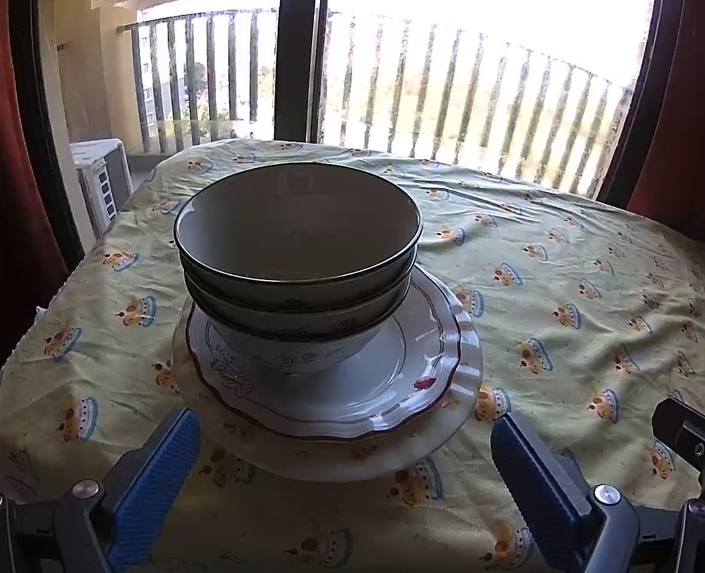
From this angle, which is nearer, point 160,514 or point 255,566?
point 160,514

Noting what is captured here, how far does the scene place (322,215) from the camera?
0.232m

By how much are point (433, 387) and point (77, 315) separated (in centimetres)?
29.2

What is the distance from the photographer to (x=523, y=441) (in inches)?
3.42

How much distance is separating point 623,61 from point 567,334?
2.399 feet

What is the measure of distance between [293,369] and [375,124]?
2.370 ft

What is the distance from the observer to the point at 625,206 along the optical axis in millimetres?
736

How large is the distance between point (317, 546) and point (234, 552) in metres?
0.048

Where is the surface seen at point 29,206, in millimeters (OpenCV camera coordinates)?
(-758, -201, 639)

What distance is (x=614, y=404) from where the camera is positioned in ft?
0.856

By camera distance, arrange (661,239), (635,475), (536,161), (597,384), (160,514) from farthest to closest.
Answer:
(536,161)
(661,239)
(597,384)
(635,475)
(160,514)

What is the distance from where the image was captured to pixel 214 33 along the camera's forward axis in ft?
3.510

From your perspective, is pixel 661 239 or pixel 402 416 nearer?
pixel 402 416

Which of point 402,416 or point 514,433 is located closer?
point 514,433

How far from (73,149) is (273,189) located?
1.695 metres

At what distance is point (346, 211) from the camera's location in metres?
0.228

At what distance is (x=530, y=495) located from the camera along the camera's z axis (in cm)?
7.7

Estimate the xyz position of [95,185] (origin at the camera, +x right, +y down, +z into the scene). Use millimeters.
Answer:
(-1027, -419, 1234)

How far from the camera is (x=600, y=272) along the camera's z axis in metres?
0.424

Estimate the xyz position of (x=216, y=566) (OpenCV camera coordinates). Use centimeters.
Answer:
(-7.9, 16.2, 16.6)

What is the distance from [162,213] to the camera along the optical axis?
0.406 metres

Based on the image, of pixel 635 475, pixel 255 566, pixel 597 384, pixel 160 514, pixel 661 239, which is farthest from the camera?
pixel 661 239

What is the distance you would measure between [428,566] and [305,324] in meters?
0.158
